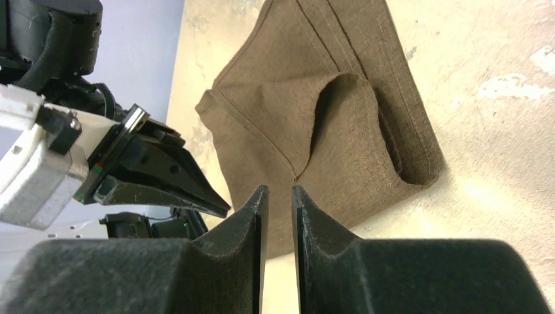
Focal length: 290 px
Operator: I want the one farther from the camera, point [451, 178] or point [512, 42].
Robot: Point [451, 178].
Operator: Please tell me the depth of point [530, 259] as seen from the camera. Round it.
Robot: Point [530, 259] sits about 0.15 m away.
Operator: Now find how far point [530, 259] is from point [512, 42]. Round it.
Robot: Close to 0.12 m.
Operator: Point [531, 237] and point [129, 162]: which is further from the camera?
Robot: Point [129, 162] is farther.
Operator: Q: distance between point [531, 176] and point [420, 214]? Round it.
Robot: I'd say 0.07 m.
